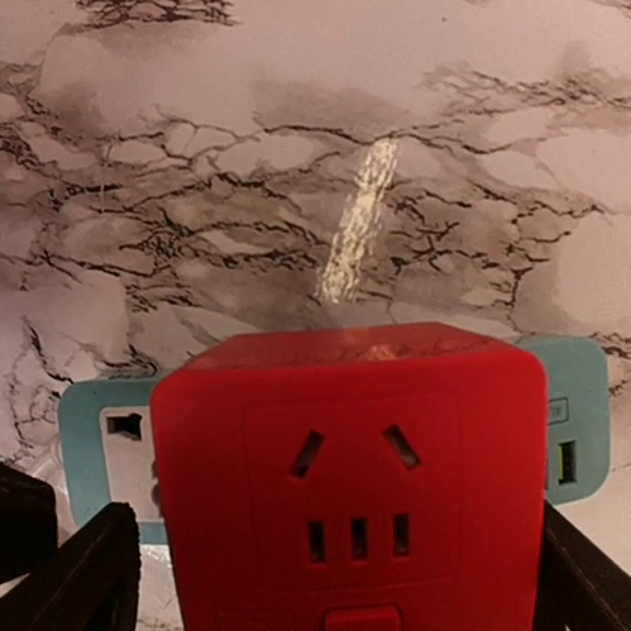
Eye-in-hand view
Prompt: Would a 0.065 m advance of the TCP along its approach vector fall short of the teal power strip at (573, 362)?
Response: no

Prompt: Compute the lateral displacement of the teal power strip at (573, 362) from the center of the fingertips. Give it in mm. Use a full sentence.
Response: Compared with the fingertips, the teal power strip at (573, 362) sits off to the side by 73 mm right.

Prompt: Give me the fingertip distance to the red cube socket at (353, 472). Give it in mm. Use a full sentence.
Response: The separation between the fingertips and the red cube socket at (353, 472) measures 34 mm.

